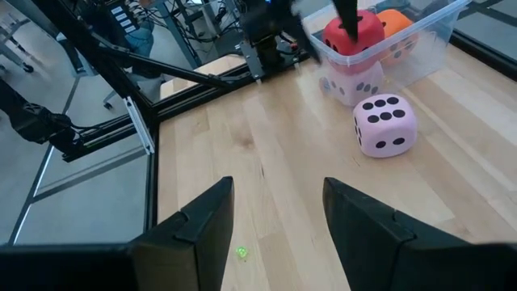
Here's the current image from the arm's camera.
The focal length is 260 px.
With y pointing up, when moving the mouse from the pink die located at (384,118) to the red die located at (370,31), is the vertical offset negative or positive? Positive
Turning the photo upside down by flipping it top to bottom, on which side would the red die located at (370,31) appear, right or left? Right
